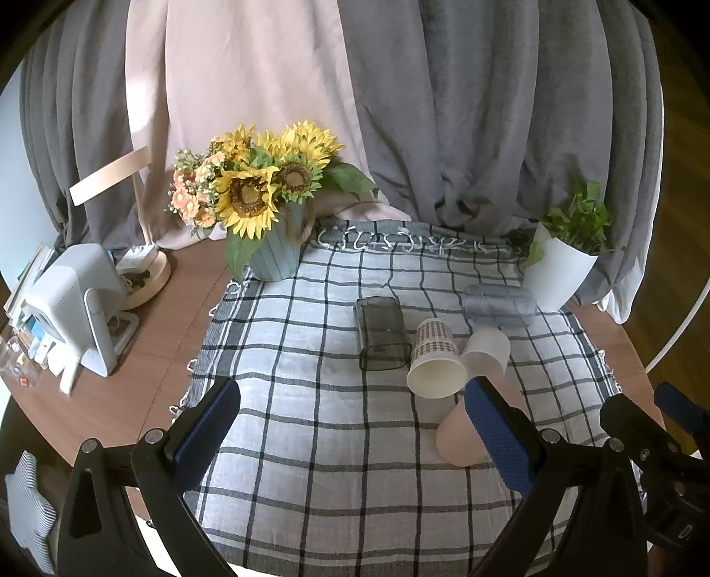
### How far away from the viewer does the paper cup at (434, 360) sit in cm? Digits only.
28.8

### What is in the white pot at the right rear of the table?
It is a leafy green plant.

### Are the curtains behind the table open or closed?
The curtains are closed.

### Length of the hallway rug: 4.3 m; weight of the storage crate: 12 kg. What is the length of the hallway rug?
The hallway rug is 4.3 m long.

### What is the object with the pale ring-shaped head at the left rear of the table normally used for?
Giving light

